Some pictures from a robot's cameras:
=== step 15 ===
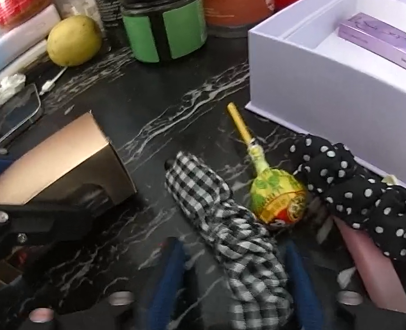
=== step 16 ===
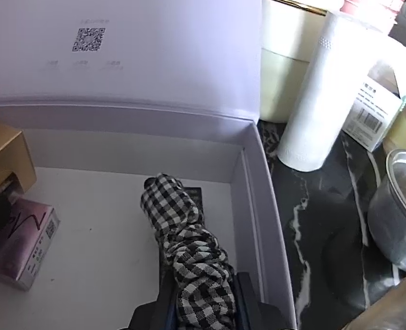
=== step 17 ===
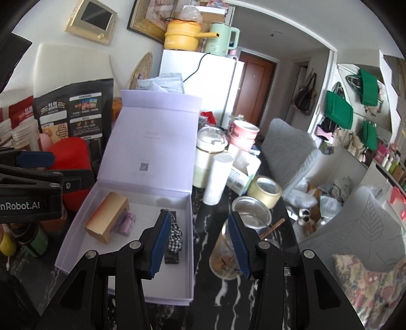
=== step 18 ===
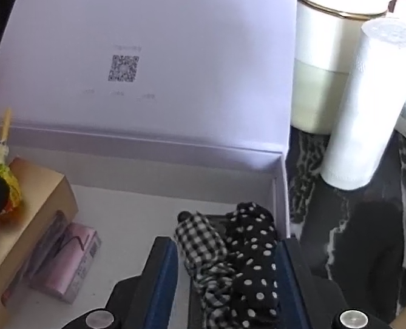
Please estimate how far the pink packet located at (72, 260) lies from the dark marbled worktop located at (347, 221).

0.19 metres

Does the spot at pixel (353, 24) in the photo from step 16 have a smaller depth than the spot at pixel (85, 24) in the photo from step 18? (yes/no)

yes

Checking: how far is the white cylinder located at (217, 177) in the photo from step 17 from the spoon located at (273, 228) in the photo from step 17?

0.18 metres

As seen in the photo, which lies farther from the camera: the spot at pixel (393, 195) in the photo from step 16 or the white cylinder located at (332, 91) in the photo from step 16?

the white cylinder located at (332, 91) in the photo from step 16

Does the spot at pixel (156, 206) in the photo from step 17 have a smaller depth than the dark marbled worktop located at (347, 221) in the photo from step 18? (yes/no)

no

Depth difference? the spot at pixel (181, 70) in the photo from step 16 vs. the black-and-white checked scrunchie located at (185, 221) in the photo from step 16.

0.05 metres

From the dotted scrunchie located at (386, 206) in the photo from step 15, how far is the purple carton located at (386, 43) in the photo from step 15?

0.18 metres

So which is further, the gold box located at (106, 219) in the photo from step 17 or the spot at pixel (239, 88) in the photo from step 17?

the spot at pixel (239, 88) in the photo from step 17

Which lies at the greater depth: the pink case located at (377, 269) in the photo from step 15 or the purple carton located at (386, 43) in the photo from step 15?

the purple carton

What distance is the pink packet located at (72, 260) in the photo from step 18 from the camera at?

0.22 metres

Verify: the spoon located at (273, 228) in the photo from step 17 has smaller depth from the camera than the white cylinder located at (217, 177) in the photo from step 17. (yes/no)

yes

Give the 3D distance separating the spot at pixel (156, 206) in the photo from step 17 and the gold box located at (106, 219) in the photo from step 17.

0.13 metres

